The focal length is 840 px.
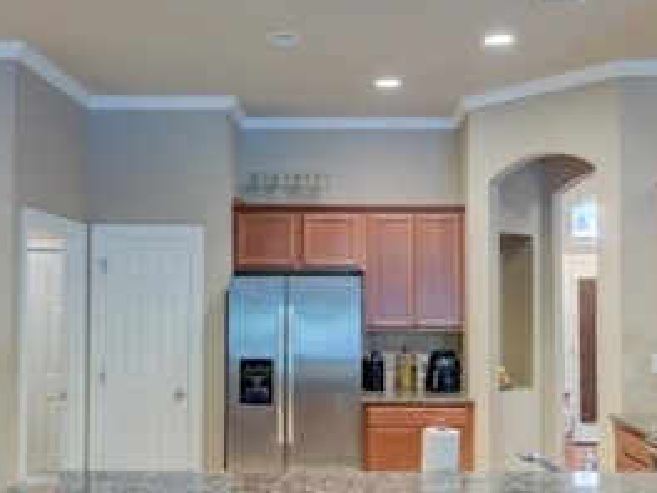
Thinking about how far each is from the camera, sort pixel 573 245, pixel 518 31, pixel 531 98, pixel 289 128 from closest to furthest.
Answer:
1. pixel 518 31
2. pixel 531 98
3. pixel 289 128
4. pixel 573 245

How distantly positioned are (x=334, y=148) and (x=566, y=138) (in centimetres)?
184

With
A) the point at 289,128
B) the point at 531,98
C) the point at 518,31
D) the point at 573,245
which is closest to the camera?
the point at 518,31

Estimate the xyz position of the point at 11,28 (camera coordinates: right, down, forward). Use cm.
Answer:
(-163, -111, 441)

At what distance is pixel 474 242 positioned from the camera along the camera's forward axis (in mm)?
5773

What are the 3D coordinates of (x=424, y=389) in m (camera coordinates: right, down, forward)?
(0.70, 1.04, 6.02)

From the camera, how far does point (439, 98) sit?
18.8ft

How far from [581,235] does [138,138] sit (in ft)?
16.4

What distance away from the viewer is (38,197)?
16.4 ft

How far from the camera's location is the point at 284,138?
252 inches

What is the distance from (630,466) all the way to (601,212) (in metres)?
1.49

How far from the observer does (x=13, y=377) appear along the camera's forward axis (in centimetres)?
458

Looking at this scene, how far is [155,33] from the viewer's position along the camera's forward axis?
446 centimetres

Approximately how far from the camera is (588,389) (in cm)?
868

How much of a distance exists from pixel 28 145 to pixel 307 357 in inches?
83.7

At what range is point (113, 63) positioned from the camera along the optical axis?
16.5 ft

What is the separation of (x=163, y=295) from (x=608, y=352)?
2.96m

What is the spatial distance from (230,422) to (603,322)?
245cm

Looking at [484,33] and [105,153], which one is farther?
[105,153]

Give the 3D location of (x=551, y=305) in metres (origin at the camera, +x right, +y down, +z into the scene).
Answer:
(1.71, 0.45, 6.38)

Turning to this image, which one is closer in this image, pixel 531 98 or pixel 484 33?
pixel 484 33

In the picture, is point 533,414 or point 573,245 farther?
point 573,245

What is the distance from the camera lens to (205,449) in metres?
5.69
